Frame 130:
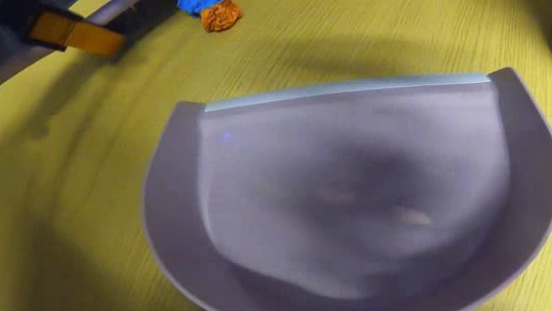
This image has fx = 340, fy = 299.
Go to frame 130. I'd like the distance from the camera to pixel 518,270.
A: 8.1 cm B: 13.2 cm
A: 8.1 cm
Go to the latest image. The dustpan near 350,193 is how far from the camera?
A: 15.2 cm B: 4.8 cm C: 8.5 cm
A: 15.2 cm
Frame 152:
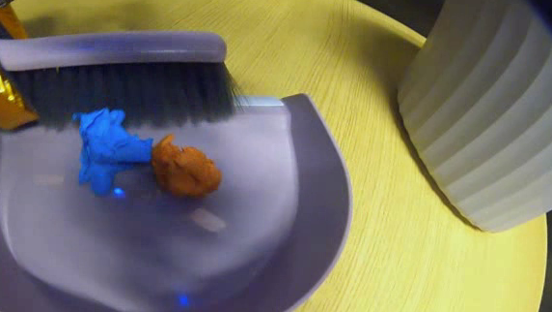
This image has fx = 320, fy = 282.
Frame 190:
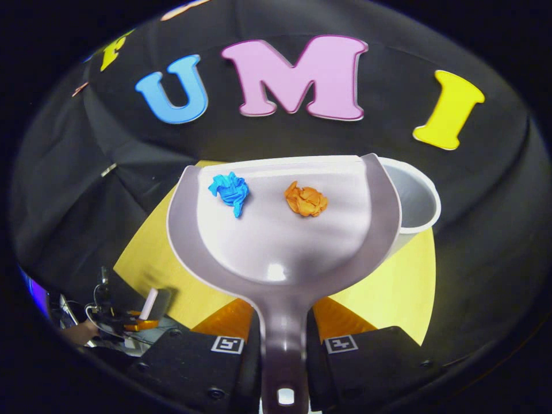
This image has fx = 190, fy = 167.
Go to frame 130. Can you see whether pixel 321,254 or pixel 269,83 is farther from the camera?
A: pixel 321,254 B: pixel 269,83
B: pixel 269,83
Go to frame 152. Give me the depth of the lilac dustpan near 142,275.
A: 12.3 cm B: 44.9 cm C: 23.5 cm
A: 12.3 cm
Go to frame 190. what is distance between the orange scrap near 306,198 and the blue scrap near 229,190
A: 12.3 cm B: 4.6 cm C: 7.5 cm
C: 7.5 cm
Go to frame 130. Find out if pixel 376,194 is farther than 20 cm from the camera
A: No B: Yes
A: No
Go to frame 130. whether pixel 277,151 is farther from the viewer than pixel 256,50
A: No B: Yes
A: No
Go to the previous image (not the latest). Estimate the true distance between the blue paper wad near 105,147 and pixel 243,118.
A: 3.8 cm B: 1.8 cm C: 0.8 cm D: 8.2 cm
D: 8.2 cm
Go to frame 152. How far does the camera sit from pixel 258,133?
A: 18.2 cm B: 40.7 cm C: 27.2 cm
A: 18.2 cm
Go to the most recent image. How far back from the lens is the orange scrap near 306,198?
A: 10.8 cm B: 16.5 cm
B: 16.5 cm
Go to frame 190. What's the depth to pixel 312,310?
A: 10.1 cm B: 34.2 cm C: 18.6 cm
A: 10.1 cm
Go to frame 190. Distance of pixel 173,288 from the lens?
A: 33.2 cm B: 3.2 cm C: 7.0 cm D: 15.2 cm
A: 33.2 cm
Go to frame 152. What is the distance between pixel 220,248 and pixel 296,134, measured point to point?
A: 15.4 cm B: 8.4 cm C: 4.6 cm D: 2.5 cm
B: 8.4 cm
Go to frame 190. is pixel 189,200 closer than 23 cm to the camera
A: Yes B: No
A: Yes
